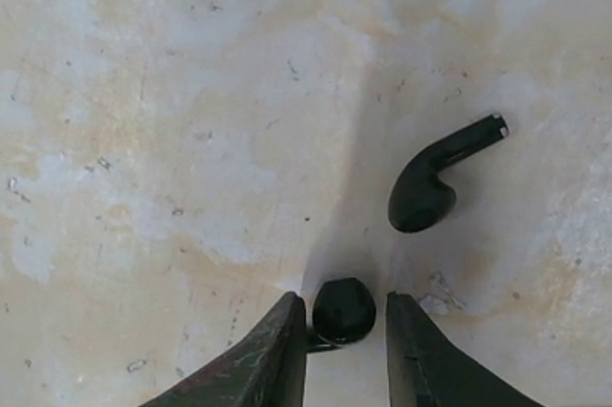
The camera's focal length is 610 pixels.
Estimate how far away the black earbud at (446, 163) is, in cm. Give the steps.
Physical span ≈ 2.9 cm
Edge pixels: (397, 229), (478, 121)
Span in the image = √((478 - 397)² + (229 - 121)²) = 135 px
Distance from the camera = focal length · physical span / span in the image = 610 · 2.9 / 135 = 13.1 cm
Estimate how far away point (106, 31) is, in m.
0.14
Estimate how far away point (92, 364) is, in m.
0.17
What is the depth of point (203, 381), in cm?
9.0
